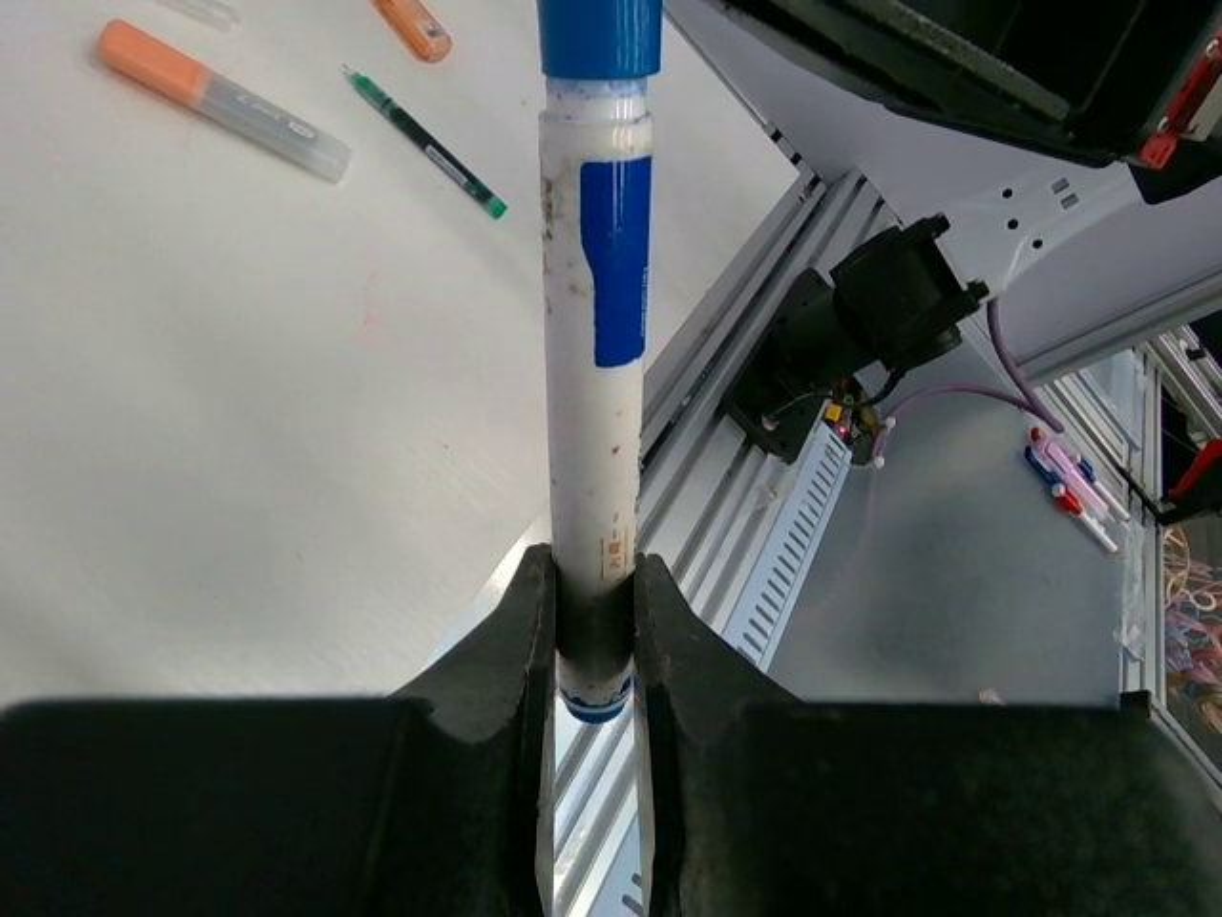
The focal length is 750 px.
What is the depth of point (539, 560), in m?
0.128
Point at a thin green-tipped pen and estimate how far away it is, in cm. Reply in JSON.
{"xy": [426, 144], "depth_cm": 44.7}
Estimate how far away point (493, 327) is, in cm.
43.3
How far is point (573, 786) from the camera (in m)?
0.361
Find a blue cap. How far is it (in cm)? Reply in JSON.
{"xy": [598, 35], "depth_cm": 8.3}
